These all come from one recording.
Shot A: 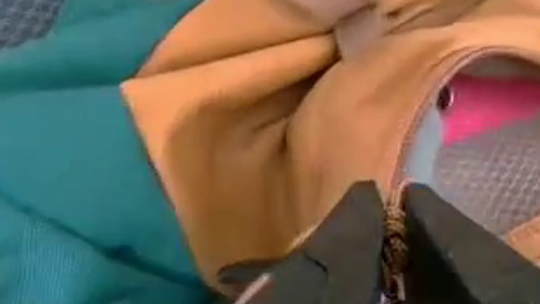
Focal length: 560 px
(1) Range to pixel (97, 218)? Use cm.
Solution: Somewhere near 15.7 cm.
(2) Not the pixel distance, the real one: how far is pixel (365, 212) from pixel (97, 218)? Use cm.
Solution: I get 9.2 cm.
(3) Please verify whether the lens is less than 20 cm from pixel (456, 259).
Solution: Yep.
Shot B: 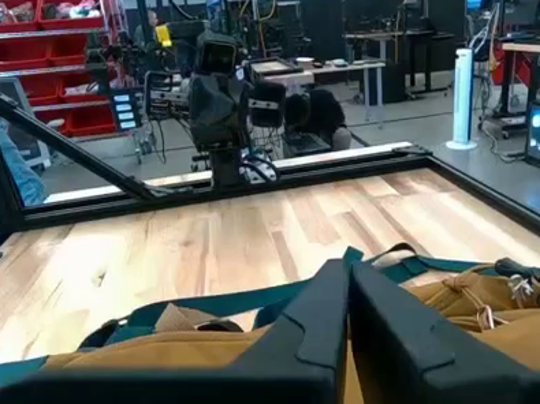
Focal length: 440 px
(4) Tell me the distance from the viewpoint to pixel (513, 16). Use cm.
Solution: Depth: 333.2 cm.
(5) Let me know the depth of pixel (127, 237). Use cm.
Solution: Depth: 67.7 cm.
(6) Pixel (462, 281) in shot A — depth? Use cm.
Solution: I'd estimate 6.6 cm.
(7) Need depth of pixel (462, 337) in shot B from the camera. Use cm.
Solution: The depth is 6.5 cm.
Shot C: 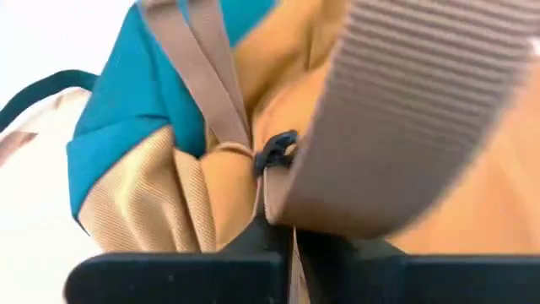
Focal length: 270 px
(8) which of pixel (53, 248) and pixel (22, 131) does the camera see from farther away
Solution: pixel (22, 131)
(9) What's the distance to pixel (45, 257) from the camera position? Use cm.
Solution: Its depth is about 17.6 cm.
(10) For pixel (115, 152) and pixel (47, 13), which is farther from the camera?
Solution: The more distant is pixel (47, 13).
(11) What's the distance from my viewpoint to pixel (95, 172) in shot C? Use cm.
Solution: The camera is 13.2 cm from pixel (95, 172) in shot C.
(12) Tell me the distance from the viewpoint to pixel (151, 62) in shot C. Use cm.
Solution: Looks like 14.1 cm.
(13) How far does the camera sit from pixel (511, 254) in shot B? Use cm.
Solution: Around 48.7 cm.
